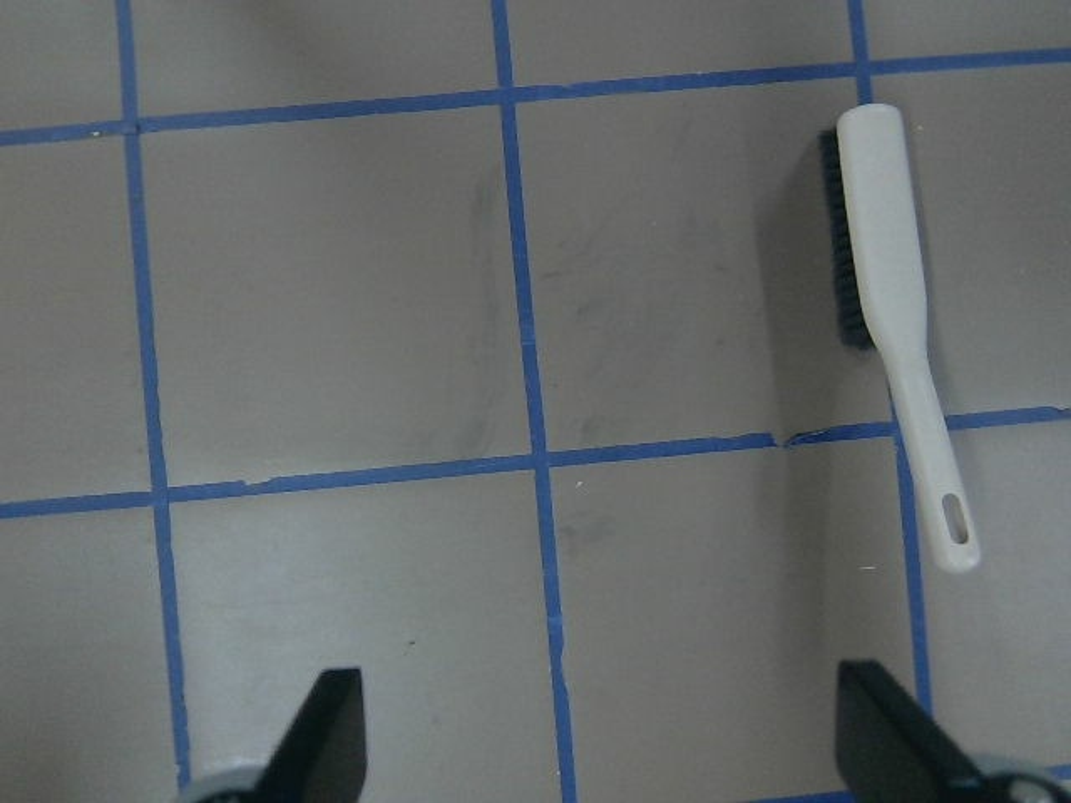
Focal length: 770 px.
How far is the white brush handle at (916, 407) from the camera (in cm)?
45.2
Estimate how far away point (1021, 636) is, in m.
0.514
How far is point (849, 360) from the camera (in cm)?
51.3
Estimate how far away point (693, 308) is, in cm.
51.1
